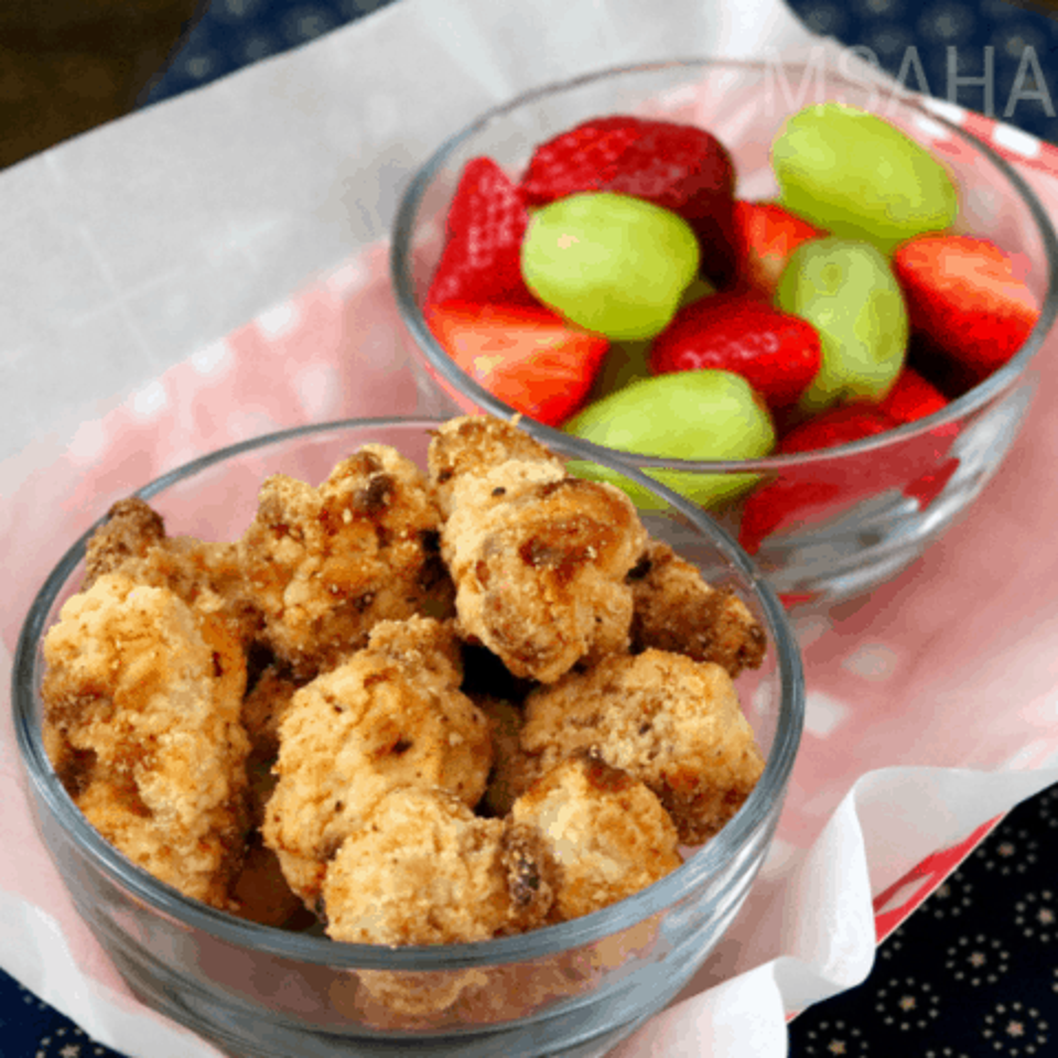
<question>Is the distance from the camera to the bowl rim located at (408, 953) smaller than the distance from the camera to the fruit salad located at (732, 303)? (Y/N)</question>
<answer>Y</answer>
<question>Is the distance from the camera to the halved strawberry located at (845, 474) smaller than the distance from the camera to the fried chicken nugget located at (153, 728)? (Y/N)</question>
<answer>N</answer>
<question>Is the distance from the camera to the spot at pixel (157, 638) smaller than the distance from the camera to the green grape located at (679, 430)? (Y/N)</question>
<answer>Y</answer>
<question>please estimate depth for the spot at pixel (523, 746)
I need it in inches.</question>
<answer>The depth is 10.6 in.</answer>
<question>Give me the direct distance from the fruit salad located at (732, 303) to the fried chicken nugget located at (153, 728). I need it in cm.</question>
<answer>Just about 13.9 cm.</answer>
